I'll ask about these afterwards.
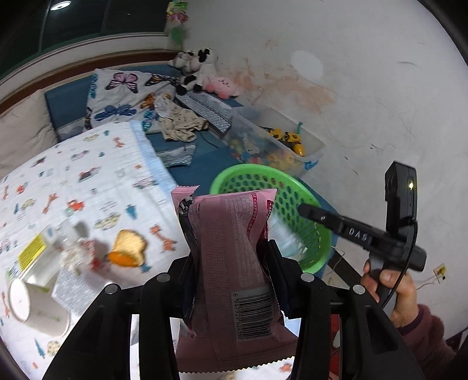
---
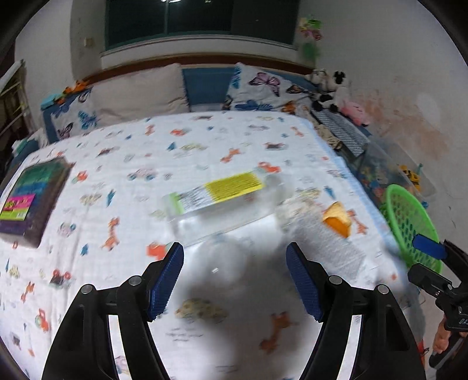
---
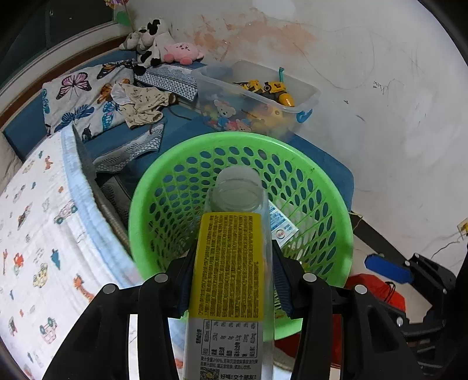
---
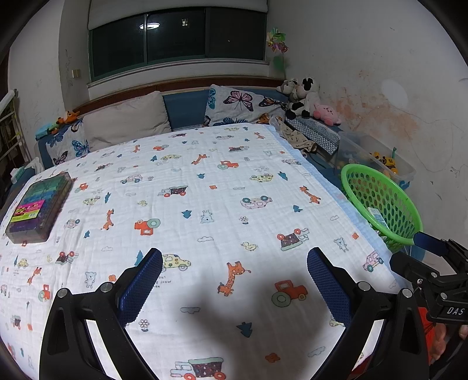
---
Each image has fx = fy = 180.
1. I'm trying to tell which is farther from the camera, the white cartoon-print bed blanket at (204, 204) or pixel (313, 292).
white cartoon-print bed blanket at (204, 204)
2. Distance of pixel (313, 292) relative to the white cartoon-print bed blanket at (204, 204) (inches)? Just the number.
8.3
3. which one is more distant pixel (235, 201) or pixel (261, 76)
pixel (261, 76)
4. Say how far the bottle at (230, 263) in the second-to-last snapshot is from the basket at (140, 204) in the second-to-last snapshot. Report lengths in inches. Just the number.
5.1
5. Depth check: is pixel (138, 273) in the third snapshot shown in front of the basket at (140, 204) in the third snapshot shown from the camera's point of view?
Yes.
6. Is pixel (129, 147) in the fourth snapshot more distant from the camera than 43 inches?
No.
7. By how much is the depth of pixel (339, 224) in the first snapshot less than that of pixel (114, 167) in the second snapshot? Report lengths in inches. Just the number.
5.1
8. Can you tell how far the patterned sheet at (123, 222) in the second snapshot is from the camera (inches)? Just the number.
8.4
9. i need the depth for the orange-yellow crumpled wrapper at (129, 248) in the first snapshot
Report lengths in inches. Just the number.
8.1
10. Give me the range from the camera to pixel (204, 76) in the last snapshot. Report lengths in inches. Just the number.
58.3
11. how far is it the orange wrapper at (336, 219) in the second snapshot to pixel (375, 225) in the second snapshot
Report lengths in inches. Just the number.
4.8
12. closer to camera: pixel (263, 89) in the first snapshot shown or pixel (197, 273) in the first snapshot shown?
pixel (197, 273) in the first snapshot shown
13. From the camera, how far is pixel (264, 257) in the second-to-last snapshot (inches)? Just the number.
3.4
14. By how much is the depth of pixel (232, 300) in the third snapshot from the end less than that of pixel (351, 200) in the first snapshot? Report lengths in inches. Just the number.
25.8
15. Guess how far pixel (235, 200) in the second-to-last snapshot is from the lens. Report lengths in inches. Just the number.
4.3
